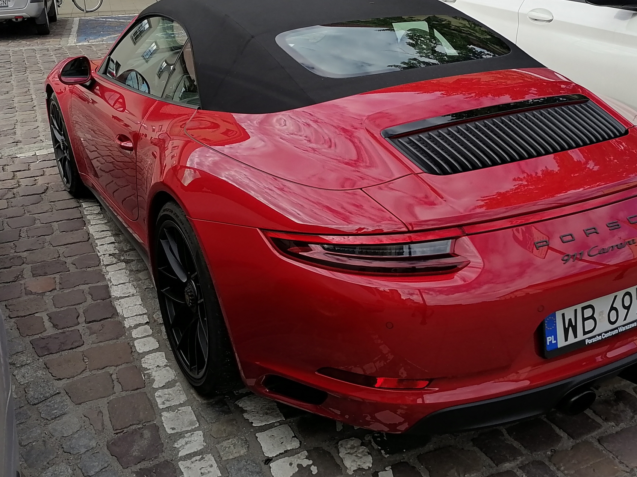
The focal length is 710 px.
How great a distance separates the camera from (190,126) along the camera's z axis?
109 inches

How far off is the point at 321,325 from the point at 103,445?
113 cm

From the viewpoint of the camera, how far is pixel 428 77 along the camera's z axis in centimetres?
274

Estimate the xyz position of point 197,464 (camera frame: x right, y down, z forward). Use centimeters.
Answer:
(-43, 80, 256)

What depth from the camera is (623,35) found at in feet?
13.3

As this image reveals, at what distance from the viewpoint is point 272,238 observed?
2.15 m

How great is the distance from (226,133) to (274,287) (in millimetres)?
718

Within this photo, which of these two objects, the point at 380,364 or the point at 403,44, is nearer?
the point at 380,364

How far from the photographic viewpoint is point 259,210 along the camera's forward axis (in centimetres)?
221

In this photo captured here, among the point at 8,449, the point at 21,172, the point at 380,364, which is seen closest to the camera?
the point at 8,449

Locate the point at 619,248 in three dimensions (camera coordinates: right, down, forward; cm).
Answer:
(88, 3, 210)

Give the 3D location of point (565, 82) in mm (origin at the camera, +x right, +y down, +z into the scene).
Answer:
(987, -625, 2842)

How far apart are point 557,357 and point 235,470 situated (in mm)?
1166

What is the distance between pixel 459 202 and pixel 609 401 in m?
1.25

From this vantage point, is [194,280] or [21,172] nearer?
[194,280]

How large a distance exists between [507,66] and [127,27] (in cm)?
226

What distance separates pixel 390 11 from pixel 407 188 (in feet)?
4.71

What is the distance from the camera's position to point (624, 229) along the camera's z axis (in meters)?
2.14

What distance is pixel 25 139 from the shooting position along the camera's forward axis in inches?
265

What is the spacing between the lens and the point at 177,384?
303cm

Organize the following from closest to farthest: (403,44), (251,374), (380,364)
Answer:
(380,364) → (251,374) → (403,44)

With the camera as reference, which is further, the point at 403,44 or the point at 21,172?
the point at 21,172

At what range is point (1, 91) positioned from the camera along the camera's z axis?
8.80 m
